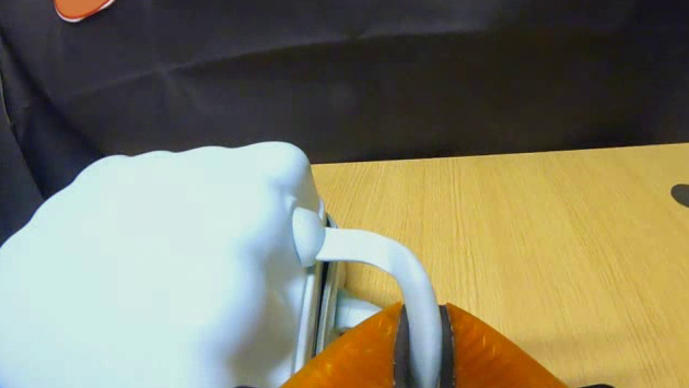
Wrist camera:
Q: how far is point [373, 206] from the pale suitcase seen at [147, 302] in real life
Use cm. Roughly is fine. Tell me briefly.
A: Straight-line distance, the pale suitcase seen at [147, 302] to point [373, 206]: 28cm.
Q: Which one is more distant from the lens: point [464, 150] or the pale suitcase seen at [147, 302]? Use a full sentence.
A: Between point [464, 150] and the pale suitcase seen at [147, 302], the greater distance from the camera belongs to point [464, 150].
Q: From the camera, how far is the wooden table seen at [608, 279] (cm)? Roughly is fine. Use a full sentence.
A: The camera sees the wooden table seen at [608, 279] at a depth of 21cm.
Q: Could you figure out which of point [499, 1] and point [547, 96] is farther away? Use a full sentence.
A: Comparing point [547, 96] and point [499, 1], the more distant object is point [547, 96].
